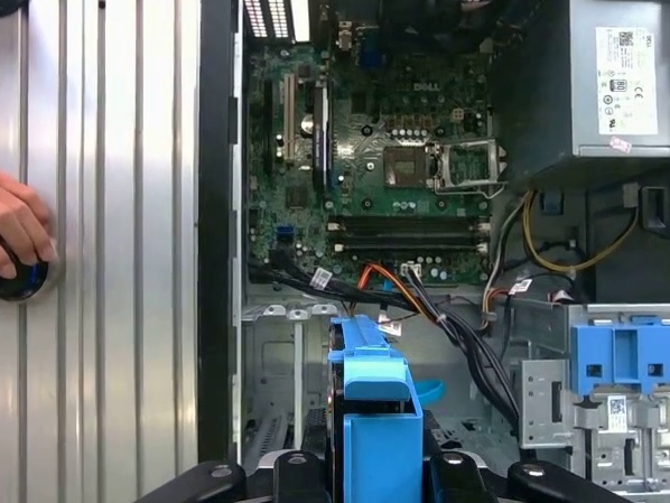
> distance camera the blue latch plate near (632, 361)
Answer in a sentence.
The distance between the lens and the blue latch plate near (632, 361) is 29.6 centimeters.
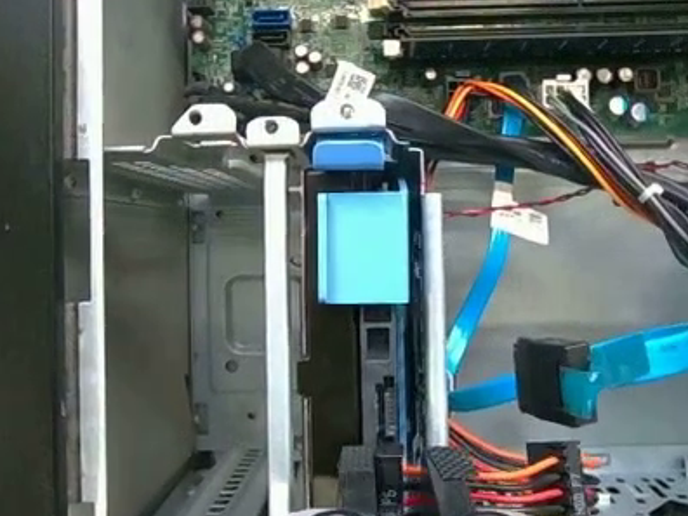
> distance camera the metal drive cage near (205, 311)
Answer in a sentence.
The distance between the lens and the metal drive cage near (205, 311) is 32.0 centimeters.
